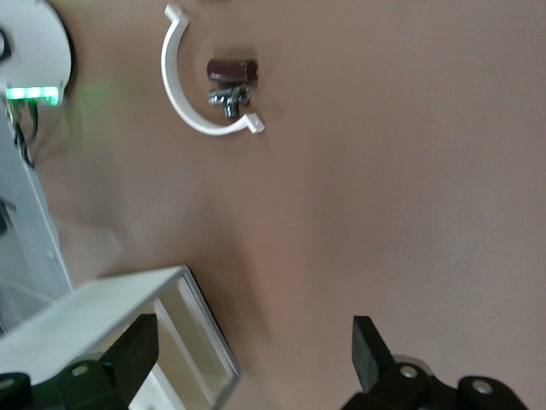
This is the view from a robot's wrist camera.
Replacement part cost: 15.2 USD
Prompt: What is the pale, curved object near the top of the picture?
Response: A white C-shaped plastic piece

Prompt: The spot at (307,313) to the white clip at (173,84), how far (meters)?
Response: 0.413

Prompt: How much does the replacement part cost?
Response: 15.2 USD

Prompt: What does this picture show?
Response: A brownish surface holds a white curved piece beside a small dark red and metal item, with a white open box, a device with a glowing green light and black gripper fingers around the edges.

